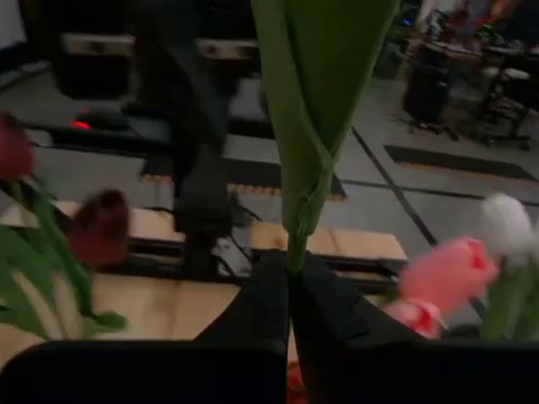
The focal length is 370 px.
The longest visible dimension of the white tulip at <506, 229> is 4.7 cm.
